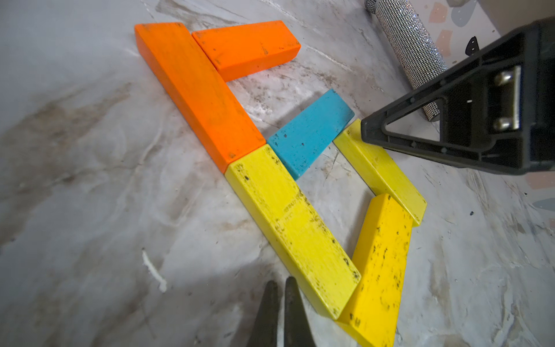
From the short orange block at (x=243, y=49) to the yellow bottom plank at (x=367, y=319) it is 7 inches.
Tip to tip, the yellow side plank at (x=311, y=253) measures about 3 inches.
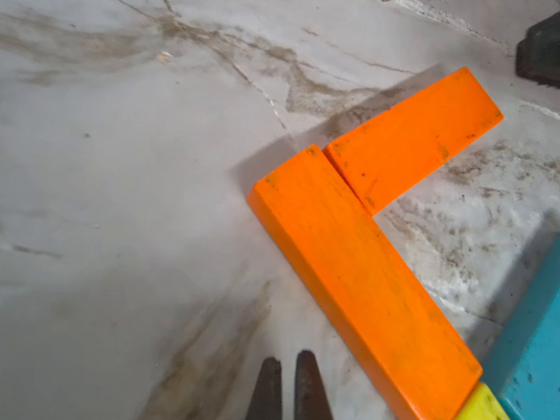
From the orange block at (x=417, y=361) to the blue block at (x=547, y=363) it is 2 inches.
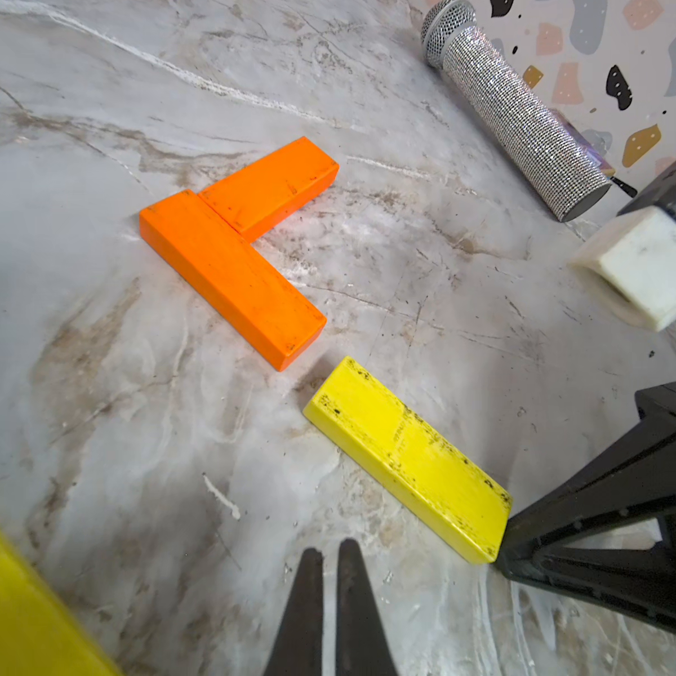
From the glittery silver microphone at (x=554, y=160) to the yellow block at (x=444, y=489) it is 11 inches.
